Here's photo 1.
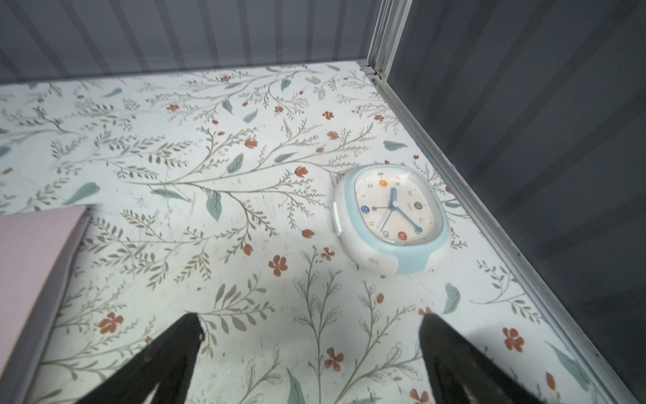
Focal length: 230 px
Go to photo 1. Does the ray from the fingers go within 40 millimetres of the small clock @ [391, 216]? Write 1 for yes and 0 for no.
0
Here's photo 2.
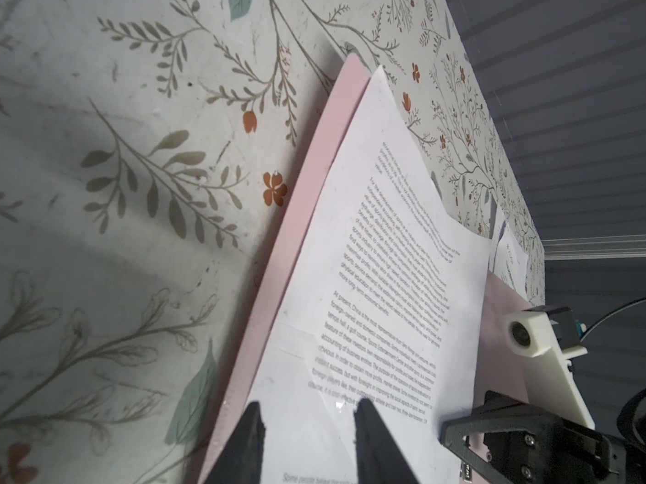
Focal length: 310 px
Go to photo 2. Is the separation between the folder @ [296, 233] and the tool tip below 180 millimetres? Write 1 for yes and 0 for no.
1
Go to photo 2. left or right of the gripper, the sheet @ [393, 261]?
Right
